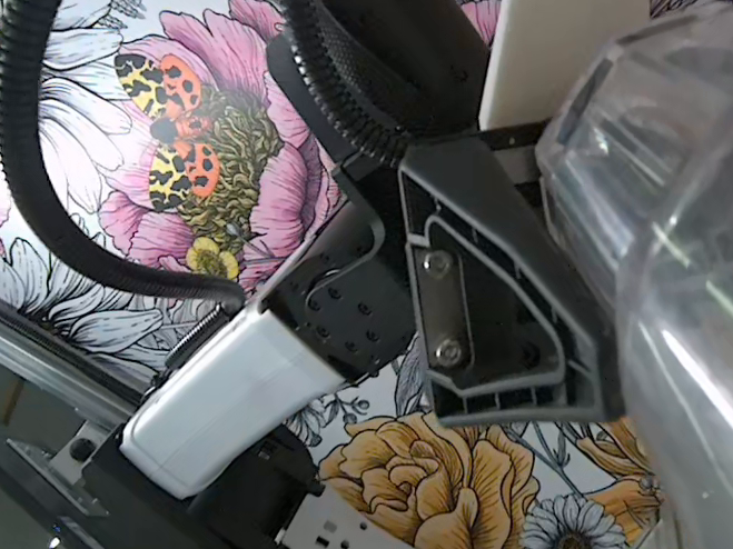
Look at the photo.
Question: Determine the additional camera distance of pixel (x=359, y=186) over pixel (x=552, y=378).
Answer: by 12.3 cm

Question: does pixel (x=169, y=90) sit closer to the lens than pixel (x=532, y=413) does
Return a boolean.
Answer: false

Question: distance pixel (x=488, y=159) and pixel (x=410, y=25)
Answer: Estimated: 8.8 cm.

